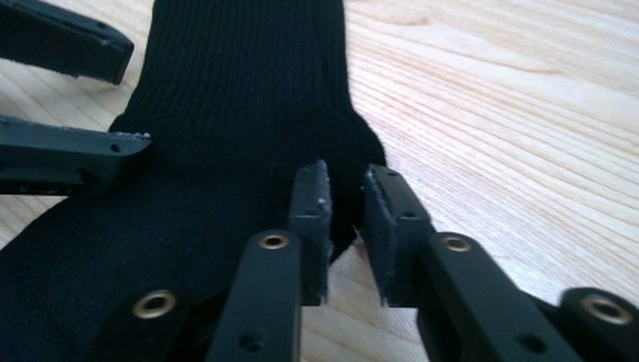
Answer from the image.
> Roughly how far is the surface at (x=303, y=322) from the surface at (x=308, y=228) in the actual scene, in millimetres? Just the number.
43
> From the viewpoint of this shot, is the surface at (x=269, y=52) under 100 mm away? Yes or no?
no
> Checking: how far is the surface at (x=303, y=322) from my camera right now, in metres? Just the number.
0.100
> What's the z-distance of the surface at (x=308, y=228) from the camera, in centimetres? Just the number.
7.2
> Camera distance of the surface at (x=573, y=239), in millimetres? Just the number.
112
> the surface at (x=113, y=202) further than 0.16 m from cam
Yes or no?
no
